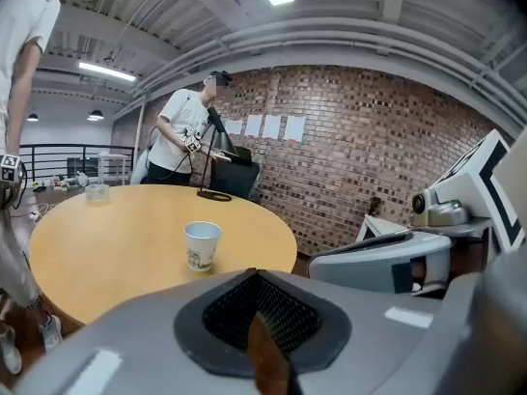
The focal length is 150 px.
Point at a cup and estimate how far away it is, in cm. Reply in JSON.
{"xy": [202, 244], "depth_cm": 26.5}
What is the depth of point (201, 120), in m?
1.019
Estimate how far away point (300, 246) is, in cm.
168.2
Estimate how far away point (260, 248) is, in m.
0.421
